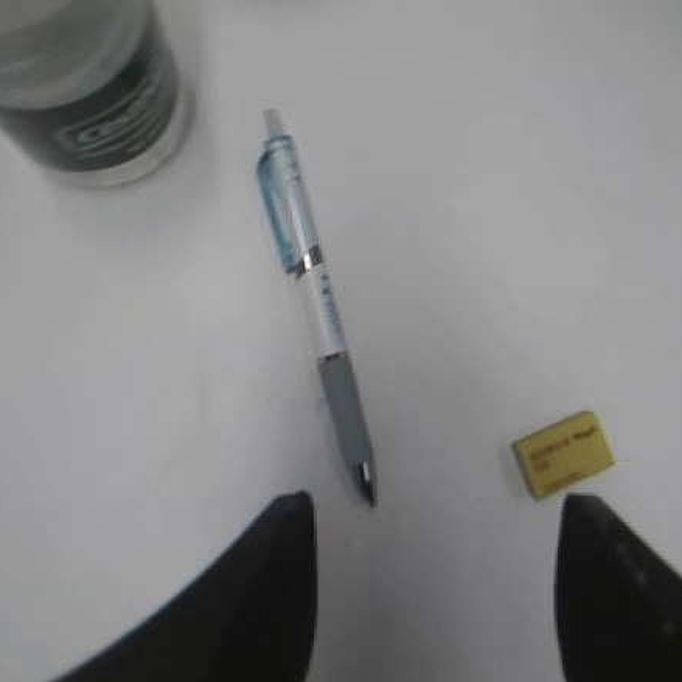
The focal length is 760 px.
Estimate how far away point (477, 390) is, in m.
0.284
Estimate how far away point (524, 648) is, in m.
0.278
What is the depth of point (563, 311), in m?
0.291
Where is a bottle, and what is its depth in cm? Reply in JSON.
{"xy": [75, 76], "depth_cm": 19.9}
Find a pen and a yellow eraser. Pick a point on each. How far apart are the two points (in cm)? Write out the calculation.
Pen: at (280, 177), depth ≈ 27.3 cm
Yellow eraser: at (569, 451), depth ≈ 27.6 cm
Difference in the image plane ≈ 14.3 cm
Depth difference = 27.6 - 27.3 = 0.3 cm
Straight-line distance = √(difference in the image plane² + depth difference²) = √(14.3² + 0.3²) = 14.3 cm
